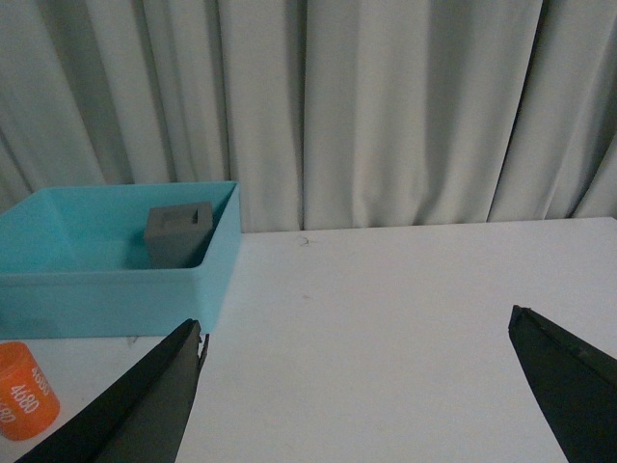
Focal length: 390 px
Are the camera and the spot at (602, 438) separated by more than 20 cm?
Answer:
no
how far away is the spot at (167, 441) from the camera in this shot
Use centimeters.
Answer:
From where the picture was taken, the spot at (167, 441) is about 8.1 cm away.
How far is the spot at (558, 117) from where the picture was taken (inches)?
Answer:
The camera sees the spot at (558, 117) at a depth of 21.7 in.
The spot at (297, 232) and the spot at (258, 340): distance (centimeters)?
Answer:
The actual distance between the spot at (297, 232) and the spot at (258, 340) is close to 24.9 cm.
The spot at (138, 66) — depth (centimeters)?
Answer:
From the viewpoint of this photo, the spot at (138, 66) is 51.0 cm away.
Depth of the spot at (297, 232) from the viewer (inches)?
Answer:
Looking through the camera, the spot at (297, 232) is about 26.1 in away.
